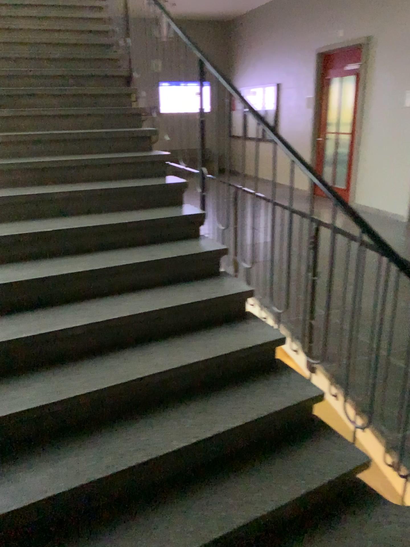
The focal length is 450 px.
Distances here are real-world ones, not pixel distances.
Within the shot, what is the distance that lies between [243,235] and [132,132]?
3.99 ft

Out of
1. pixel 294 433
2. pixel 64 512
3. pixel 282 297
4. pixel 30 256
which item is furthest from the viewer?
pixel 282 297

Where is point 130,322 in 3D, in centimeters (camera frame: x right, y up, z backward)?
(-36, -27, -222)

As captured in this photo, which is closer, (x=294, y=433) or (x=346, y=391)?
(x=294, y=433)

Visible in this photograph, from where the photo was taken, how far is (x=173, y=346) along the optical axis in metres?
2.20

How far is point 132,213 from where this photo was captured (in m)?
2.84

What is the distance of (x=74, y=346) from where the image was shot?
83.2 inches

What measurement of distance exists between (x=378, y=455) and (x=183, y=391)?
0.98 metres

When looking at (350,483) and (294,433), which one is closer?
(350,483)

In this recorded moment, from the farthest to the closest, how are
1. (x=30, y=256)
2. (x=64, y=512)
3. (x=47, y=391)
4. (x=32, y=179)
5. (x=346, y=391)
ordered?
1. (x=32, y=179)
2. (x=30, y=256)
3. (x=346, y=391)
4. (x=47, y=391)
5. (x=64, y=512)

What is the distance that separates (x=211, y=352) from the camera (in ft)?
6.97

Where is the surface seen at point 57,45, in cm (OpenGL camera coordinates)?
(-141, 214, -434)

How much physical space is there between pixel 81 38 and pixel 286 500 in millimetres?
4484

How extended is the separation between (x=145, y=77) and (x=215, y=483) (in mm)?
2975

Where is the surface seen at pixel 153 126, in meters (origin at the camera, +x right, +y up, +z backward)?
(-0.39, 1.09, -3.49)

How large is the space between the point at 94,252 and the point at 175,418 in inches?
45.2

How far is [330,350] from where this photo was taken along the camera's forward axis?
107 inches

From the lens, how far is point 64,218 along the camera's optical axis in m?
2.72

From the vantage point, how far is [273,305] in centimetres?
379

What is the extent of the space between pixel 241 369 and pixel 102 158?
6.11ft

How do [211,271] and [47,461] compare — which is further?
[211,271]

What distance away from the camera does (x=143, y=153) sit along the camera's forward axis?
3332 mm

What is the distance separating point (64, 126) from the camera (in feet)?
11.3
